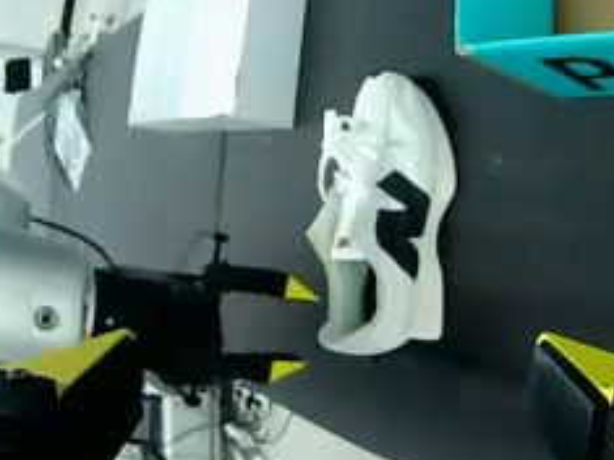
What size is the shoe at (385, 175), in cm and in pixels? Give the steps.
Real size: about 28.1 cm
Opposite edges: (368, 353), (395, 75)
Size in the image = sqrt((395 - 368)^2 + (353 - 75)^2) = 279 px
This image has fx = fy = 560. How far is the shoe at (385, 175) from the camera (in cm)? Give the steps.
Depth = focal length * real size / size in the image = 560 * 28.1 / 279 = 56.4 cm
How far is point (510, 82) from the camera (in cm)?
51.6
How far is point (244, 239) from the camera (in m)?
0.830
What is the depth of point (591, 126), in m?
0.450
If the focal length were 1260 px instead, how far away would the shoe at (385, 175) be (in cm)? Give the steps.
Depth = focal length * real size / size in the image = 1260 * 28.1 / 279 = 126.9 cm
